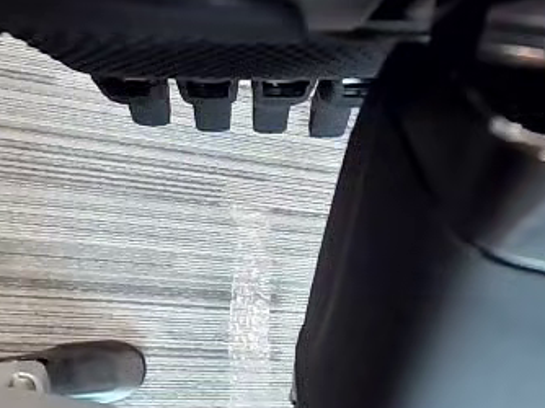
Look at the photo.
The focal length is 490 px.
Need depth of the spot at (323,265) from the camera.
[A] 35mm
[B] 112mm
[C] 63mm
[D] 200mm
[C]
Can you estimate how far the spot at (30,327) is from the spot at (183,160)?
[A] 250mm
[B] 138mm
[A]
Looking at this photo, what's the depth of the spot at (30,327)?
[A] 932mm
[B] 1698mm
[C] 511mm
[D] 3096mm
[C]
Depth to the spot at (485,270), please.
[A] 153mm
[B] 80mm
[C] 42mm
[C]
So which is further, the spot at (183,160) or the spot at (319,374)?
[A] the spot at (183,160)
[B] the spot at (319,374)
[A]
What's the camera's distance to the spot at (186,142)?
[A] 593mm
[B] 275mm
[A]
